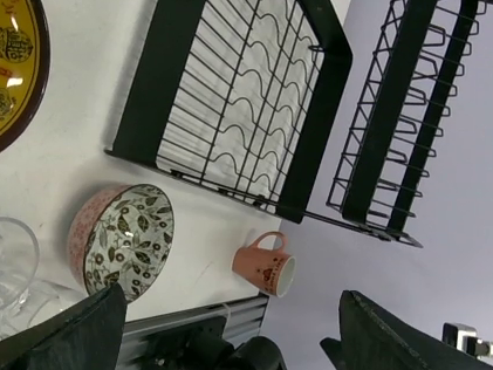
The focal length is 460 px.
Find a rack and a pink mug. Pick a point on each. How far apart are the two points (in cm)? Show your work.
Rack: pixel (239, 83), depth ≈ 55.3 cm
Pink mug: pixel (267, 268), depth ≈ 71.1 cm
Gap in the image plane ≈ 23.6 cm
Depth gap = 71.1 - 55.3 = 15.8 cm
Total distance = √(gap in the image plane² + depth gap²) = √(23.6² + 15.8²) = 28.4 cm
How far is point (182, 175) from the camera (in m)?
0.441
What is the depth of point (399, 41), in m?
0.305
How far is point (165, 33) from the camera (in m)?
0.379
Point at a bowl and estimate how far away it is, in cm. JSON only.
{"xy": [122, 232], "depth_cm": 41.0}
